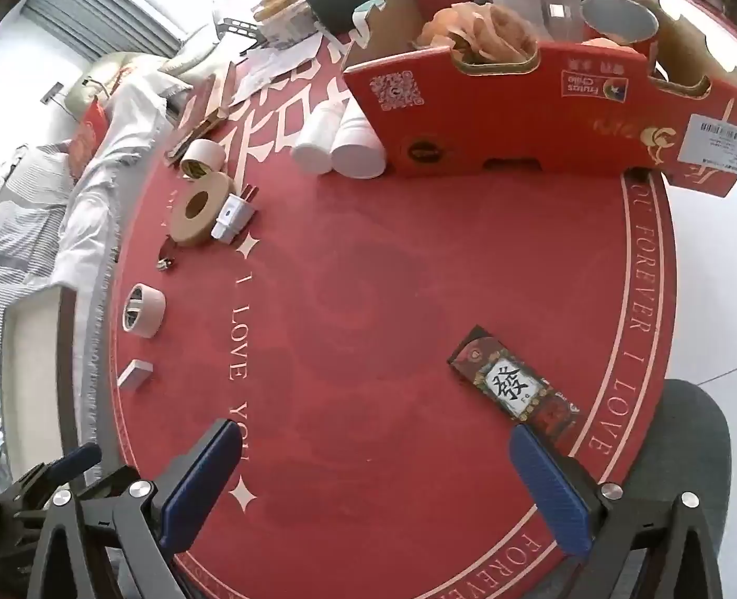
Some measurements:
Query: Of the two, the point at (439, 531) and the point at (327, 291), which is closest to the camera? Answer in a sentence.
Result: Of the point at (439, 531) and the point at (327, 291), the lower depth value goes to the point at (439, 531).
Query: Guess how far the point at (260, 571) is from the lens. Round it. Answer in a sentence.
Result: The picture puts the point at (260, 571) at a depth of 16 cm.
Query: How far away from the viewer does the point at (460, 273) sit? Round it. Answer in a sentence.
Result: The camera sees the point at (460, 273) at a depth of 17 cm.
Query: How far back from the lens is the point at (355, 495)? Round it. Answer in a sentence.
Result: Measured from the camera, the point at (355, 495) is 16 cm away.
